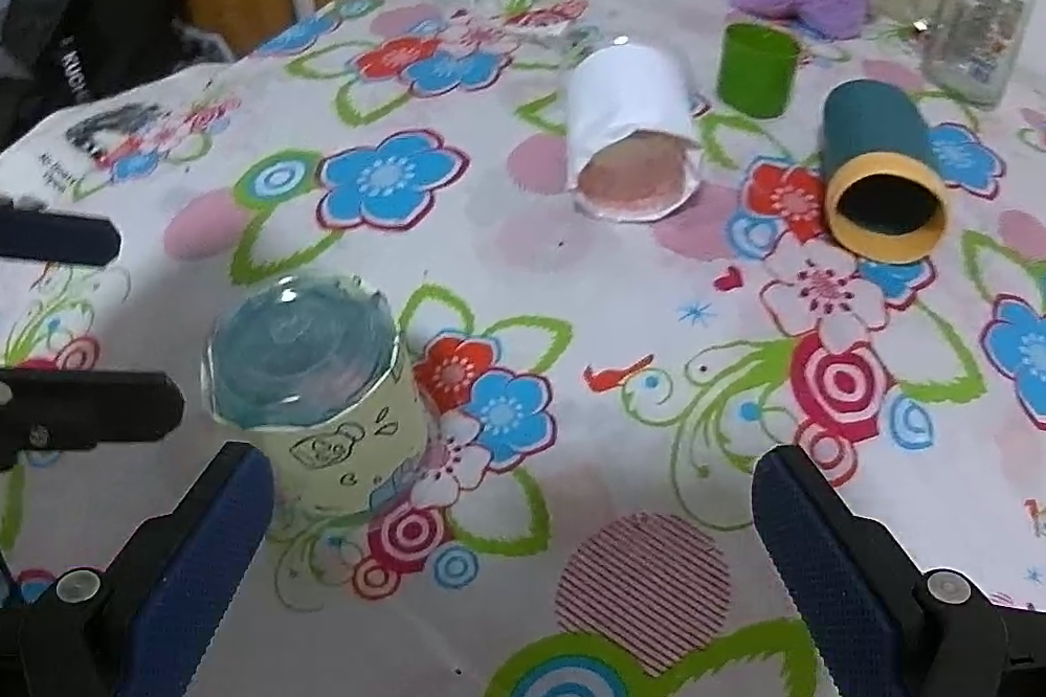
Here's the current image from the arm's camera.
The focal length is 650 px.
> What is the depth value of the white paper-wrapped cup at pixel (635, 153)?
1. 59.8 cm
2. 15.4 cm
3. 117.7 cm
4. 30.4 cm
4
> What is the depth value of the green cup at pixel (757, 59)?
1. 77.4 cm
2. 35.9 cm
2
> Looking at the picture, what's the actual width of the white paper-wrapped cup at pixel (635, 153)?
1. 3.0 cm
2. 6.0 cm
2
> how long is the white paper-wrapped cup at pixel (635, 153)
1. 5.4 cm
2. 3.2 cm
3. 9.2 cm
4. 1.9 cm
3
